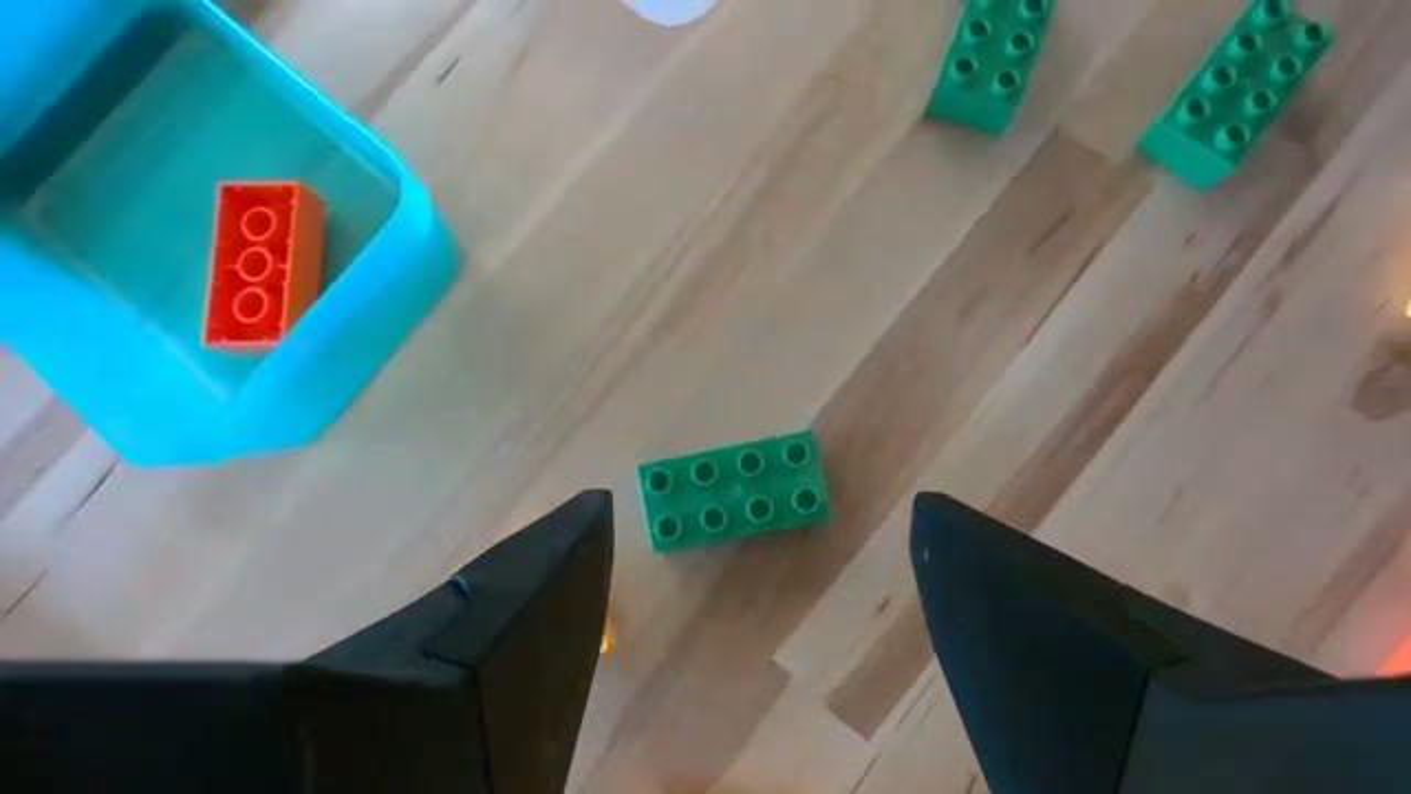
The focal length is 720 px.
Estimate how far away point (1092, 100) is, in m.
0.277
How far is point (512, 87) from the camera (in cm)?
29.5
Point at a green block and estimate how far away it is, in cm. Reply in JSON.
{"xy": [733, 490], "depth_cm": 24.6}
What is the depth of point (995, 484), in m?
0.261
